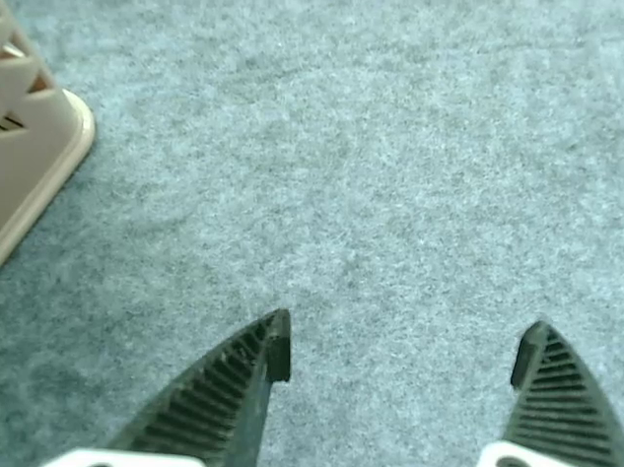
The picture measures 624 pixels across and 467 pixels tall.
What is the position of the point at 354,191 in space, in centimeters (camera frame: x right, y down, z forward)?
(1.7, -1.7, 18.0)

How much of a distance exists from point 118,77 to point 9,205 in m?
0.07

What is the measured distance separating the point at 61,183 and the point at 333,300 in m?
0.11

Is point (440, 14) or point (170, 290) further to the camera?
point (440, 14)

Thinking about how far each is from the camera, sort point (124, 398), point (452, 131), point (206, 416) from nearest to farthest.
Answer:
1. point (206, 416)
2. point (124, 398)
3. point (452, 131)

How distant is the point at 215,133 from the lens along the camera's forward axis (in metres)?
0.18

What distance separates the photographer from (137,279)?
16.4 centimetres

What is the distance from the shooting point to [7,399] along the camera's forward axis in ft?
0.49

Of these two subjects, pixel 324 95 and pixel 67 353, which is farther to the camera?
pixel 324 95

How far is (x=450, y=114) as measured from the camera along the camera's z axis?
7.63 inches

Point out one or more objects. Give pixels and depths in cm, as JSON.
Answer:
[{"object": "basket", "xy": [35, 166], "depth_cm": 15.9}]

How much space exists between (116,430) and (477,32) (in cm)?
22.2

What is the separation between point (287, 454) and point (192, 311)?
59 millimetres

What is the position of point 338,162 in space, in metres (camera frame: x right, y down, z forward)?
(0.011, -0.030, 0.183)

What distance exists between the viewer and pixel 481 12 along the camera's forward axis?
212mm

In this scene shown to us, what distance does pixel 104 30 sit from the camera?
195mm

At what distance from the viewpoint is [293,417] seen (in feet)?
0.50

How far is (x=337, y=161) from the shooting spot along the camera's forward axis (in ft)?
0.60
